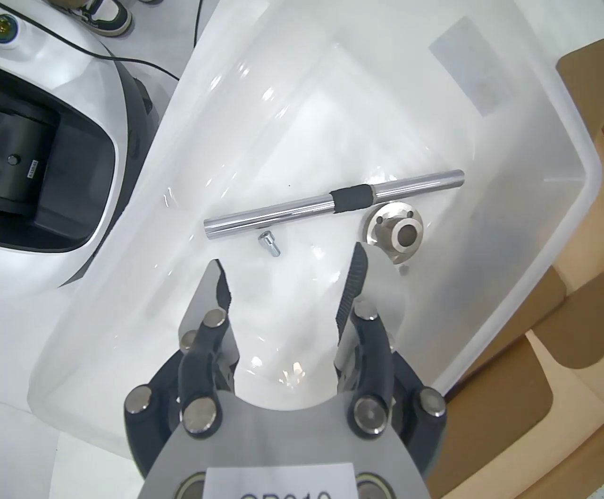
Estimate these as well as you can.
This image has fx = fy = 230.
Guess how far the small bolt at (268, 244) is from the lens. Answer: 199 millimetres.
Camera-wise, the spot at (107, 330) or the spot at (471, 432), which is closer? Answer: The spot at (471, 432).
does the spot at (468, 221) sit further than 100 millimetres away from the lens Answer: Yes.
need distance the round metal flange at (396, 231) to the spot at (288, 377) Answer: 180 millimetres.
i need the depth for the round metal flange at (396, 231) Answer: 185 millimetres.
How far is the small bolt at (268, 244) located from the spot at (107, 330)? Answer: 155 millimetres.
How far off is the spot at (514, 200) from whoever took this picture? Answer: 149 millimetres.
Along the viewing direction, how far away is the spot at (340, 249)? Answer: 214 millimetres.
